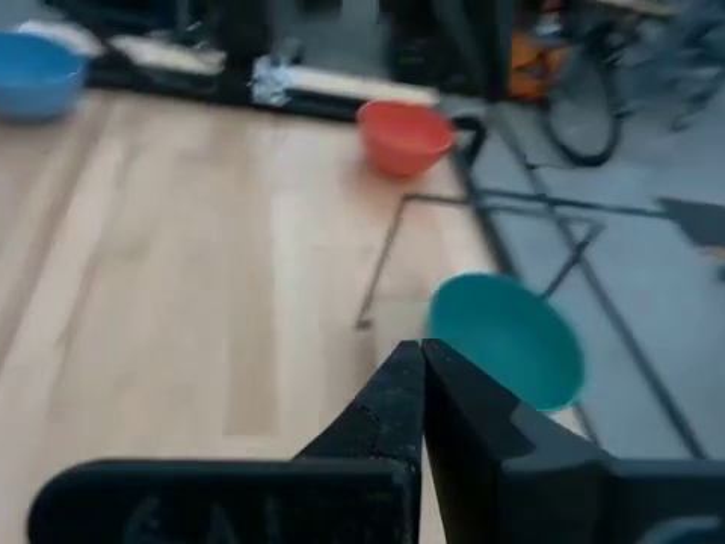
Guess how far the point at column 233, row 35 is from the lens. ~714 millimeters
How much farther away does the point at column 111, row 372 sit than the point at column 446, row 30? ~161 millimeters
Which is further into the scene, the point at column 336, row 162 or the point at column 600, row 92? The point at column 600, row 92
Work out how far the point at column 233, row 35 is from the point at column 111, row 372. ~520 millimeters
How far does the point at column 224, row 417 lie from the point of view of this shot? ~429 millimeters
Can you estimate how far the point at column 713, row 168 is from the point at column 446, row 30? ~3729 millimeters
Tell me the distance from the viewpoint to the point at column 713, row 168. ~3167 millimeters
